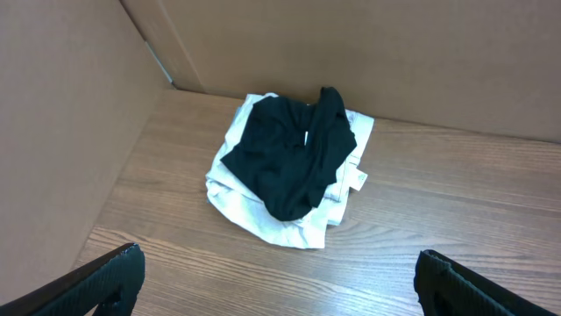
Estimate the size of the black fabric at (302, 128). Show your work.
True size ≈ 23.4 cm
Edge pixels: (262, 199), (326, 88)
Size in the image = √((326 - 262)² + (199 - 88)²) = 128 px
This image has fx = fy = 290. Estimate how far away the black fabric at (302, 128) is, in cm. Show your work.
Depth = focal length · true size / size in the image = 290 · 23.4 / 128 = 53.0 cm
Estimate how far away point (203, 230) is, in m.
0.582
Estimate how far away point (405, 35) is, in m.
0.447
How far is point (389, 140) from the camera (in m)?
0.644
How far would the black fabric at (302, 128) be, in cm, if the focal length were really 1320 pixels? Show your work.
Depth = focal length · true size / size in the image = 1320 · 23.4 / 128 = 241.3 cm
